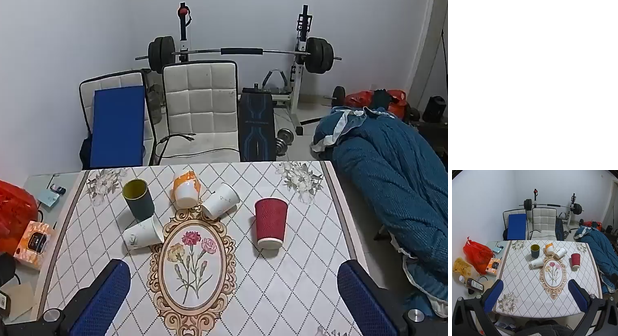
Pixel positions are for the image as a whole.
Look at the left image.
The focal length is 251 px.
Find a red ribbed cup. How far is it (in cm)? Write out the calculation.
Pixel: (269, 222)
Endpoints: (267, 250), (272, 197)
Size in the image = √((272 - 267)² + (250 - 197)²) = 53 px
Real size ≈ 12.9 cm
Depth = focal length × real size / size in the image = 251 × 12.9 / 53 = 61.1 cm
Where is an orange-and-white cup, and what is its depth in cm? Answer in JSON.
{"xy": [186, 190], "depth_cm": 66.4}
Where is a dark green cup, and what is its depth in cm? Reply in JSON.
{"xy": [139, 199], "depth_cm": 59.7}
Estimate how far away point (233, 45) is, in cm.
201.2
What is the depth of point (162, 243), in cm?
62.5
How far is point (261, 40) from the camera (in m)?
1.976
